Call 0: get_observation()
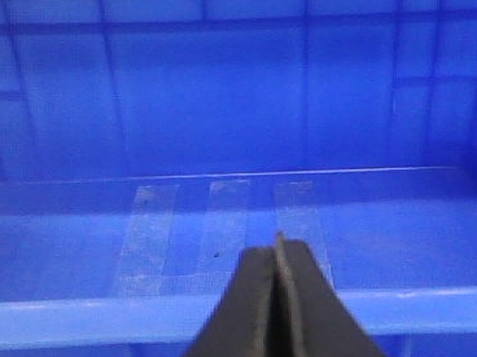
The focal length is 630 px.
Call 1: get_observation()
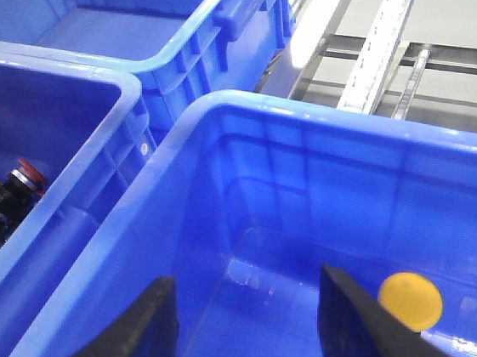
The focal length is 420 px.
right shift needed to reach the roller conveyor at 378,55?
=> yep
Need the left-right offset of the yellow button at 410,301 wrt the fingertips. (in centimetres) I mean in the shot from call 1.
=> right 10.4
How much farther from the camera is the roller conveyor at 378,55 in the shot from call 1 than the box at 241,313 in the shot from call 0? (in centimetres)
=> 40.3
